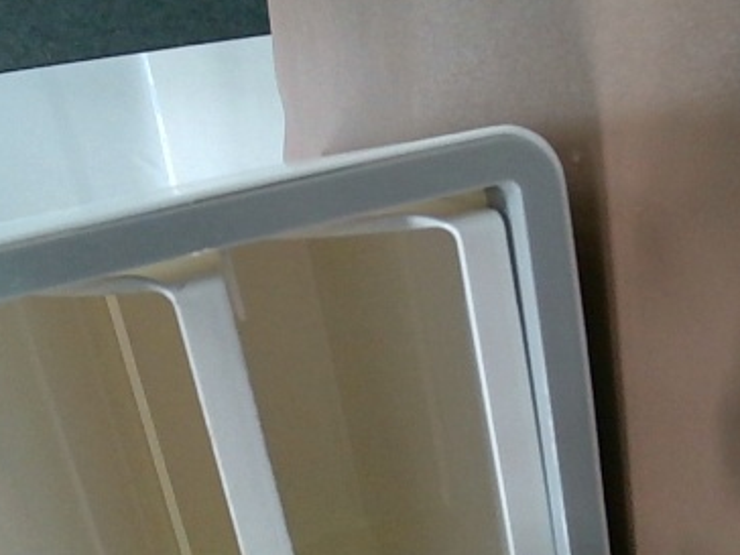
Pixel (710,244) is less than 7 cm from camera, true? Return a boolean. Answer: False
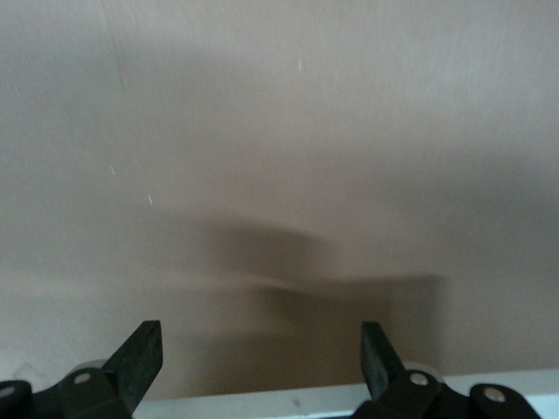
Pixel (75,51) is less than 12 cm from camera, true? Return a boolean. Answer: False
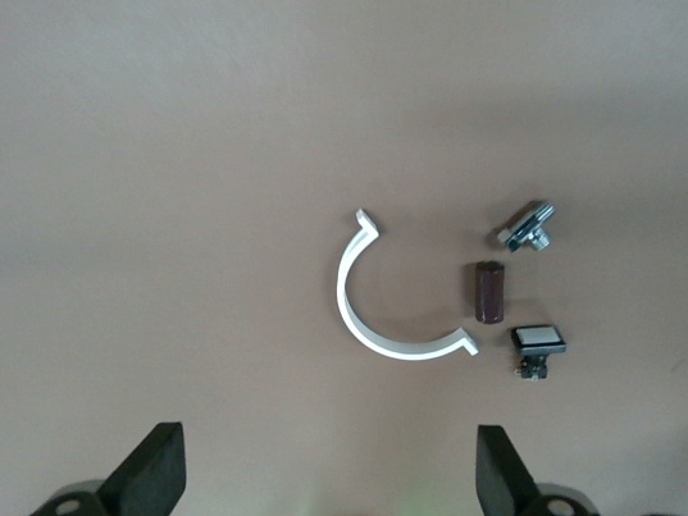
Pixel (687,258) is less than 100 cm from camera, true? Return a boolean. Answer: True
